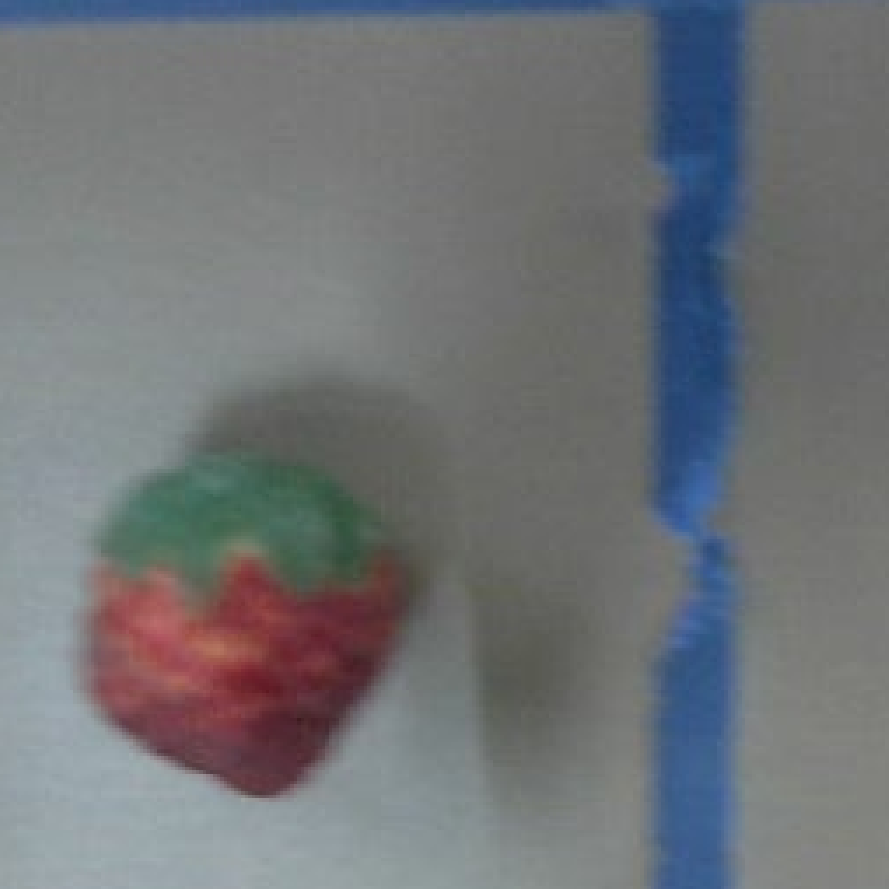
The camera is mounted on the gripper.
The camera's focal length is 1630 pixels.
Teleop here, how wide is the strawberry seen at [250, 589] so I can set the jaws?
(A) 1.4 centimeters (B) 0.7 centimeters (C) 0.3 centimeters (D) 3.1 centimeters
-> D
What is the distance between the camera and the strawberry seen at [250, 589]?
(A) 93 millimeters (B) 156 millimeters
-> B
